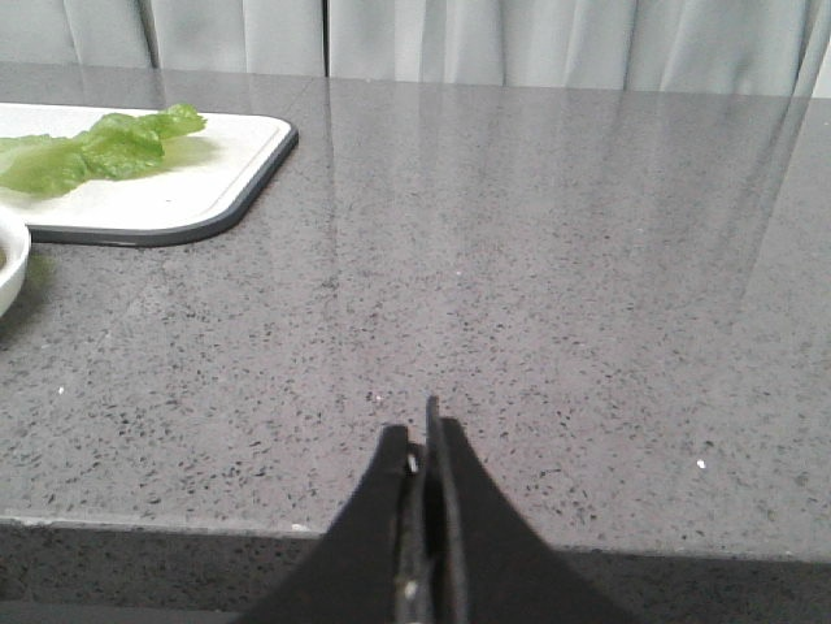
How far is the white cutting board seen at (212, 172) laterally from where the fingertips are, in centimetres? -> 13.7 centimetres to the left.
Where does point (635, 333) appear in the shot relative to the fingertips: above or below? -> In the shot, point (635, 333) is above the fingertips.
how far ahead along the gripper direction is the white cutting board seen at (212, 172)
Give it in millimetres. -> 325 millimetres in the pointing direction.
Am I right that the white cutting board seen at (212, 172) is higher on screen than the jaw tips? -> Yes.
